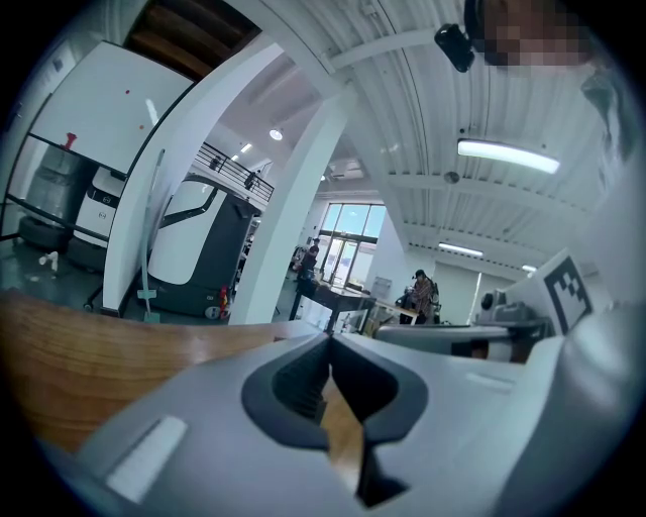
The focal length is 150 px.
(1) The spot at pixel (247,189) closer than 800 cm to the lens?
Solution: Yes.
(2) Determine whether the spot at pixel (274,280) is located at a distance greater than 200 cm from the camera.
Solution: No.
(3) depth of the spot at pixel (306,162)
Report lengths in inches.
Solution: 36.9 in.
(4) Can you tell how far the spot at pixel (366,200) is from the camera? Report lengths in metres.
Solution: 6.215 m.
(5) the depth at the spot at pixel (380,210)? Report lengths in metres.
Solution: 5.931 m.
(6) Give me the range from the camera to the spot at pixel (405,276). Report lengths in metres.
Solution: 4.976 m.
